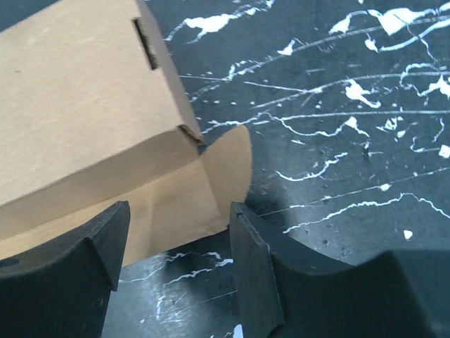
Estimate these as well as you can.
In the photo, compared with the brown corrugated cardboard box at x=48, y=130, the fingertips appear lower.
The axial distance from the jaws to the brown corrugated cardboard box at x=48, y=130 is 3.0 centimetres.
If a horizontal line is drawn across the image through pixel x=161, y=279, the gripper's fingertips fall above it.
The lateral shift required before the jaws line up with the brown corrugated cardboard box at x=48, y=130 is 6.3 centimetres to the left.
